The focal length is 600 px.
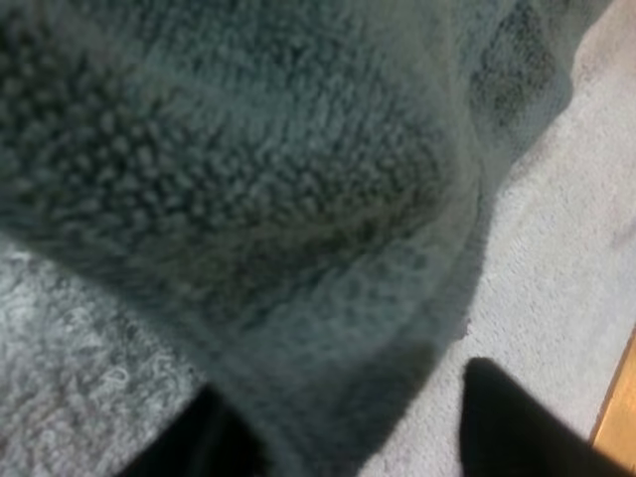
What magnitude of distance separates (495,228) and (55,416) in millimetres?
150

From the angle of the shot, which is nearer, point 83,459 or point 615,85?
point 83,459

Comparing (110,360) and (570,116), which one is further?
(570,116)

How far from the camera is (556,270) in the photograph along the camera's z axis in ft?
0.805

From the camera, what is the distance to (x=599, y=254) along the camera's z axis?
0.922ft

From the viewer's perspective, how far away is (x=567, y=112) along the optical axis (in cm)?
24.3

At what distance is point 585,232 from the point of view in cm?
26.6

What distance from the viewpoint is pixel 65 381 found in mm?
101

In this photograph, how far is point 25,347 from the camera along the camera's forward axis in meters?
0.097

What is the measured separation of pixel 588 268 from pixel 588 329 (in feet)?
0.092

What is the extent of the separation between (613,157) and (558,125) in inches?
2.60

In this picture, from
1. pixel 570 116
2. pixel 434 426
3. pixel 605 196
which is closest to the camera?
pixel 434 426

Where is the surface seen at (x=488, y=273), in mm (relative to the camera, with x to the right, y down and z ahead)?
(53, 8, 204)

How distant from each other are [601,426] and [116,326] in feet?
0.868

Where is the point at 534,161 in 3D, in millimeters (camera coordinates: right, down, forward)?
(75, -32, 223)

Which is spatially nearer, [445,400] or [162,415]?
[162,415]

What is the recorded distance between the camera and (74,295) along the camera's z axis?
102mm

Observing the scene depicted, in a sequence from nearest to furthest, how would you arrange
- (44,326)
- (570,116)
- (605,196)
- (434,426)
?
(44,326) < (434,426) < (570,116) < (605,196)

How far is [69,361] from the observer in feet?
0.334

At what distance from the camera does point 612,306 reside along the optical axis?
29.8 centimetres

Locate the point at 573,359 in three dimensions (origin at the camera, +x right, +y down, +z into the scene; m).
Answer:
(0.106, 0.048, 0.265)

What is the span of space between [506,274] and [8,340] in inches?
6.42
